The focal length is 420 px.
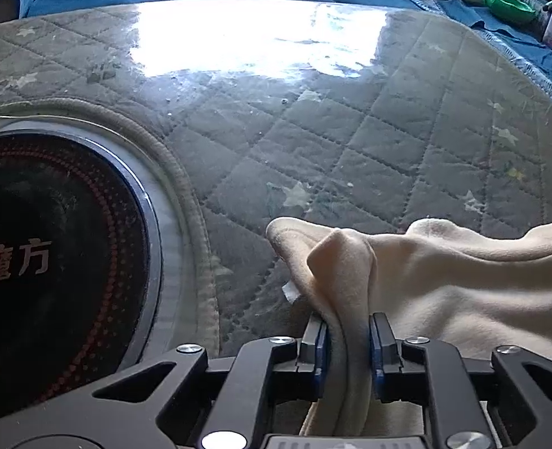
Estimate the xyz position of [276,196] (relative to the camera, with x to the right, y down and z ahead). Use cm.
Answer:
(0.0, -1.7, 25.2)

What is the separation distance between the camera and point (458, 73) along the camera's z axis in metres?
0.419

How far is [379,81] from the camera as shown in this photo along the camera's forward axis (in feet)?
1.214

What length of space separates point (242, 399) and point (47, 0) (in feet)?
4.982

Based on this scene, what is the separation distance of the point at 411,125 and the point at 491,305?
0.189 meters

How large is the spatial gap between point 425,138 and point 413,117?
0.091 feet

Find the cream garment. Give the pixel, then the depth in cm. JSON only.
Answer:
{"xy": [514, 292], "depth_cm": 18.8}

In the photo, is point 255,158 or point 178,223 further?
point 255,158

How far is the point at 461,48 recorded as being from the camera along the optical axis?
1.560 feet

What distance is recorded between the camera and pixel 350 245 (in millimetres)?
158

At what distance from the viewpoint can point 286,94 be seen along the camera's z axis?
0.330 m

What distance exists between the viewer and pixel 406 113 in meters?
0.338

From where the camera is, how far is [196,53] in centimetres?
35.7

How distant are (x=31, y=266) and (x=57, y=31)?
0.293 m

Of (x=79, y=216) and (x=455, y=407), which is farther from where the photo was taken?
(x=79, y=216)

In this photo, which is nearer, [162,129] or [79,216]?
[79,216]

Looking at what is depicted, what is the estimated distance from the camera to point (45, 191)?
0.773 ft

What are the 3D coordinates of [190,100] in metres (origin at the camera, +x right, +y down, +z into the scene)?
(-0.067, -0.093, 0.307)
